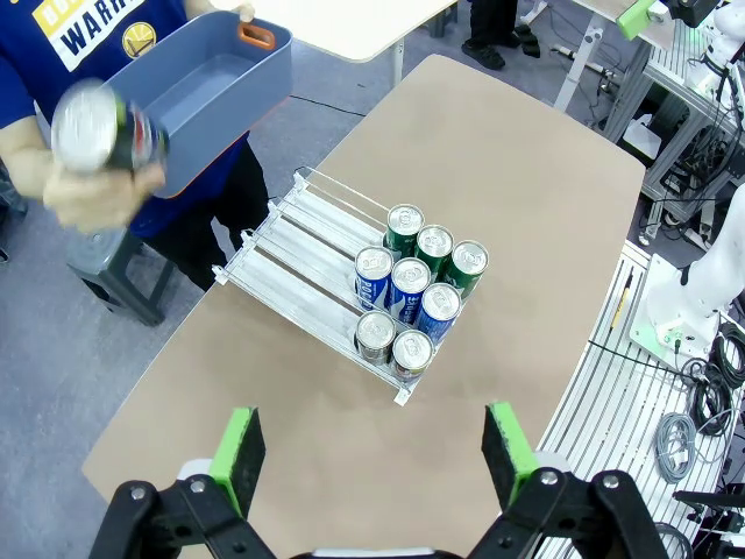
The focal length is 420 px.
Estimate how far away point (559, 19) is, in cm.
254.5
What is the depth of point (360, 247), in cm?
71.4
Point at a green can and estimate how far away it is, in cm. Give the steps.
Location: (469, 261)
Edge pixels: (450, 260), (480, 275)
Size in the image = √((480 − 450)² + (275 − 260)²) = 34 px
Real size ≈ 4.6 cm
Depth = focal length × real size ÷ size in the image = 420 × 4.6 ÷ 34 = 56.8 cm
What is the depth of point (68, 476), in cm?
127.6
